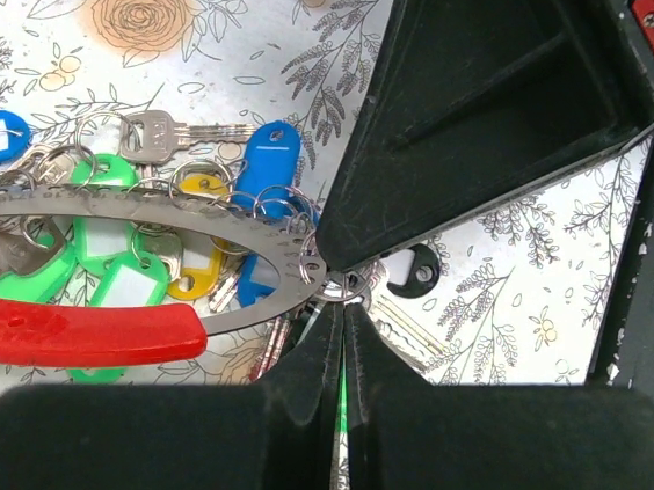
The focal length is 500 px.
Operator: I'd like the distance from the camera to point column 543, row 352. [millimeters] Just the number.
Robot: 192
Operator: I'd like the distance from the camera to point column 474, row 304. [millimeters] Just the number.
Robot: 195
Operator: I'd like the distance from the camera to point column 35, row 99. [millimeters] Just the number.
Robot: 204
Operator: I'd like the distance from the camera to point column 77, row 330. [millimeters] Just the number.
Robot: 137
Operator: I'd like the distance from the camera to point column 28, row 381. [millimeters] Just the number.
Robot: 171
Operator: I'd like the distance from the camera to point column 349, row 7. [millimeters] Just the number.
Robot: 235
